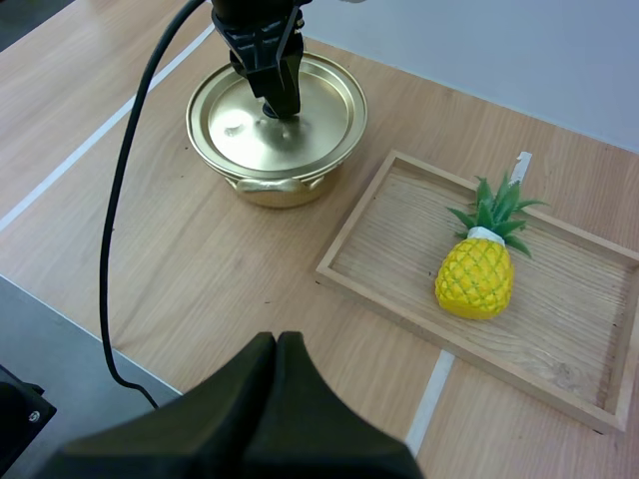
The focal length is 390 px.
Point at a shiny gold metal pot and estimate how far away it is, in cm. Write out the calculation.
Position in the image: (278, 164)
Endpoints: (194, 146), (366, 119)
Apparent size = sqrt((366 - 194)**2 + (146 - 119)**2) = 174 px
Physical size ~ 15.8 cm
Distance = focal length * physical size / apparent size = 390 * 15.8 / 174 = 35.4 cm
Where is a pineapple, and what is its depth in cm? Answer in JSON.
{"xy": [475, 276], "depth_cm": 29.3}
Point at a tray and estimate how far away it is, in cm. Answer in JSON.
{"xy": [564, 339], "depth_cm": 32.7}
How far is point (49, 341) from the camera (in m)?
1.06
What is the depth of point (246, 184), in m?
0.30
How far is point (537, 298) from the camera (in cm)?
34.4
